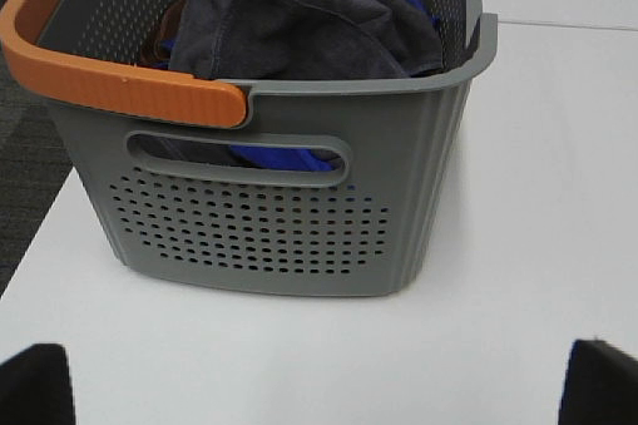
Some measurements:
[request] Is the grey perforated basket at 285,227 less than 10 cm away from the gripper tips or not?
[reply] no
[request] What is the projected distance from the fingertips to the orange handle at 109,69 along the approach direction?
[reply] 20.2 cm
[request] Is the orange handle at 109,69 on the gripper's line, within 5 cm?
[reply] no
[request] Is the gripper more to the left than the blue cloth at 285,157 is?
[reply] no
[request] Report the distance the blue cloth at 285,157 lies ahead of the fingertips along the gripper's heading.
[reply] 33.6 cm
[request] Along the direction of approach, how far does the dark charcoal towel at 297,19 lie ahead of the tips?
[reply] 36.9 cm
